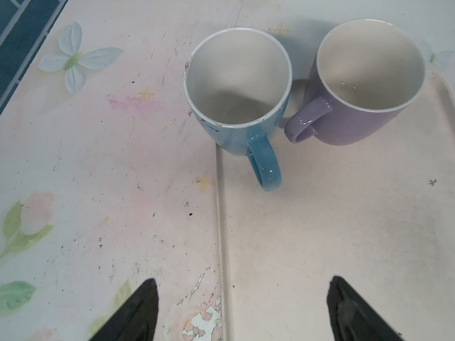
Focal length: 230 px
> Trimming the picture from its left side, which would disappear sooner: the lavender cup near (367, 73) or the light blue cup near (238, 68)?
the light blue cup
> Does moving the lavender cup near (367, 73) rightward, as the camera sees it, eat into the gap between it and the light blue cup near (238, 68)?
no
